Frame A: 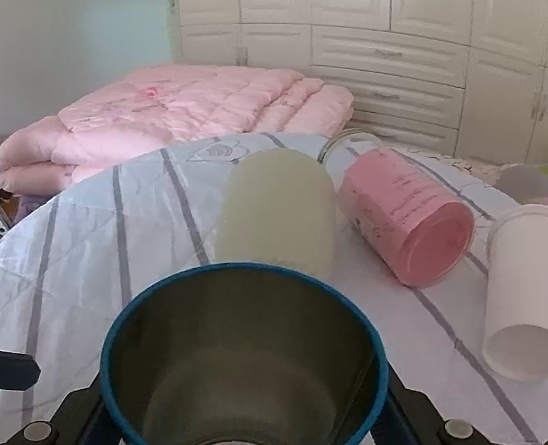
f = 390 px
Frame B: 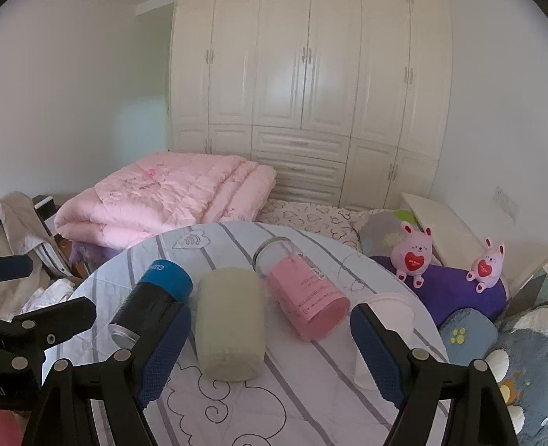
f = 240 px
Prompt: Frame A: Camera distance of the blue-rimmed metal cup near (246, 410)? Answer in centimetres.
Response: 12.4 cm.

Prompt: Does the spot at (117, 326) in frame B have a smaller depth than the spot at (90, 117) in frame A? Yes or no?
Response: Yes.

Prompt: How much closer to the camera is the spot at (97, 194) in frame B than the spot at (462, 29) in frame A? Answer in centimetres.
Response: 55.1 cm.

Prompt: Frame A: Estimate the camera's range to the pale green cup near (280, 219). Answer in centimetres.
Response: 20.8 cm.

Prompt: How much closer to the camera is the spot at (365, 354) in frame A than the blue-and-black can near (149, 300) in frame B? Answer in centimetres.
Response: 12.5 cm.

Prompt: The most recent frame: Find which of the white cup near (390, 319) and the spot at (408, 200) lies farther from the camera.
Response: The spot at (408, 200).

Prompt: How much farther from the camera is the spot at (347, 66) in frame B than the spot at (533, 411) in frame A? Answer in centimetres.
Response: 129.2 cm.

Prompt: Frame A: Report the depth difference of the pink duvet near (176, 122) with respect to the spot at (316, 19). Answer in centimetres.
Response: -72.4 cm.

